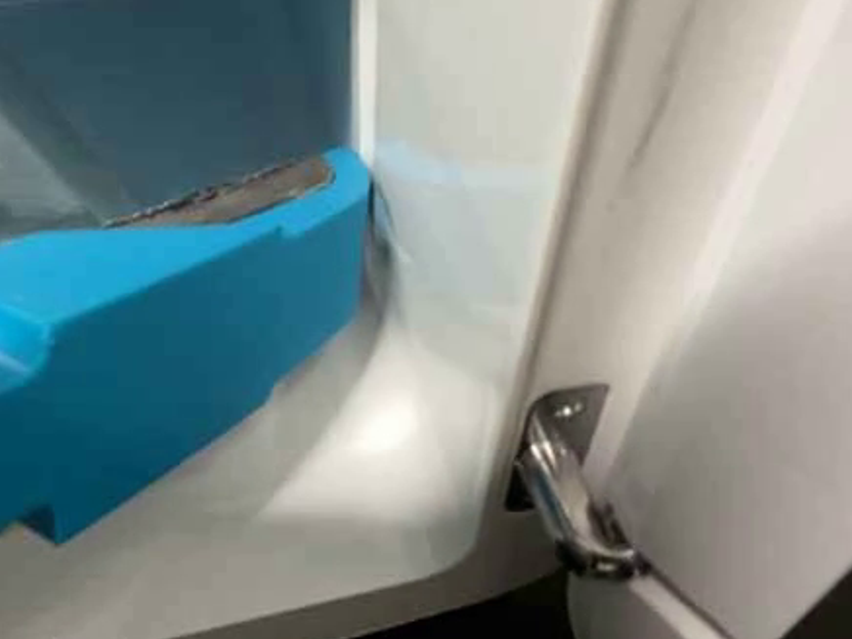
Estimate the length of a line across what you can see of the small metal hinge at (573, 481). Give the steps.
True span ≈ 2.6 cm
Opposite edges: (553, 391), (596, 577)
Apparent span = √((596 - 553)² + (577 - 391)²) = 191 px
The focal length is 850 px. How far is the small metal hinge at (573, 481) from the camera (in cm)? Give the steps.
Distance from the camera = focal length · true span / apparent span = 850 · 2.6 / 191 = 11.6 cm
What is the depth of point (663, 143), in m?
0.086
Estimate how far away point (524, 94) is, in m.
0.093
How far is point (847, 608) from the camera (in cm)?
9.1
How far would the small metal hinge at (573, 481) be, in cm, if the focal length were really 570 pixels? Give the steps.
Distance from the camera = focal length · true span / apparent span = 570 · 2.6 / 191 = 7.8 cm
